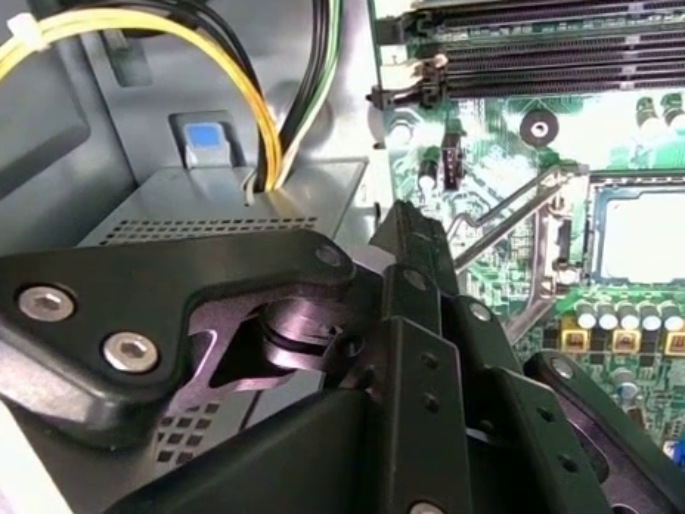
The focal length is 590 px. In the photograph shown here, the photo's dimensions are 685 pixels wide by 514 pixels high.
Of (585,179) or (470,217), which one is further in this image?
(470,217)

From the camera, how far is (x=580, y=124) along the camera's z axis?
6.98 inches

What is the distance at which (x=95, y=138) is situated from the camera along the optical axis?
0.734 feet

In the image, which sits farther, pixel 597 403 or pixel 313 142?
pixel 313 142

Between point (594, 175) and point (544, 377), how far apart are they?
0.094 meters

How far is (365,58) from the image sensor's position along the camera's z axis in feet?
0.629

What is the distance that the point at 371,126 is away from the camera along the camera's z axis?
0.205m

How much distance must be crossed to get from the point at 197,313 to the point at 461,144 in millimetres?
127

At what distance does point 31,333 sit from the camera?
0.068m

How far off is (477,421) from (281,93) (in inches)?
5.62

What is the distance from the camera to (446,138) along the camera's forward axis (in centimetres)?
18.9

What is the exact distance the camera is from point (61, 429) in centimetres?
6.9

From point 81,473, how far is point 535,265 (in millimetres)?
174

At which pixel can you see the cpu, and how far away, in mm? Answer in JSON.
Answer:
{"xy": [660, 237], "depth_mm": 183}

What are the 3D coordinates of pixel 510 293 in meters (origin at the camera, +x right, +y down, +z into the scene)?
(0.064, 0.014, 0.219)

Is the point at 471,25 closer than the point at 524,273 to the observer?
Yes

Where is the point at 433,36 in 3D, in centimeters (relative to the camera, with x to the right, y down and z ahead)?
(2.6, -6.3, 16.8)

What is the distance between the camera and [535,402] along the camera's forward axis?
0.095 m
